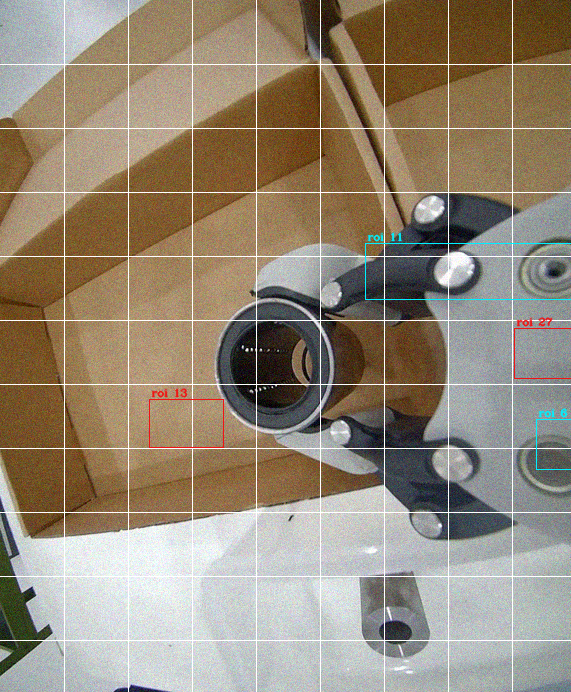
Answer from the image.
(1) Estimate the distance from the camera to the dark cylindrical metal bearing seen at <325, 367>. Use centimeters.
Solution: Roughly 9.5 centimeters from the viewpoint.
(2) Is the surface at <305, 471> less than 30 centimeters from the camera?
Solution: Yes.
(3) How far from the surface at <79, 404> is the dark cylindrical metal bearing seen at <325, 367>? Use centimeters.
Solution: About 26.0 centimeters apart.
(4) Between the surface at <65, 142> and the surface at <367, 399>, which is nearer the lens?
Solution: The closer one is the surface at <367, 399>.
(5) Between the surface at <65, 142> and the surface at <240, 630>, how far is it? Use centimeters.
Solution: Best guess: 42.9 centimeters.
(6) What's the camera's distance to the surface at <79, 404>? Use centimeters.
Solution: 24.4 centimeters from the camera.
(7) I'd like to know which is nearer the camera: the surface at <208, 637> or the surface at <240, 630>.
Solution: The surface at <240, 630> is closer.
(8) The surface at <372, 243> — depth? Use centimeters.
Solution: Around 14.5 centimeters.
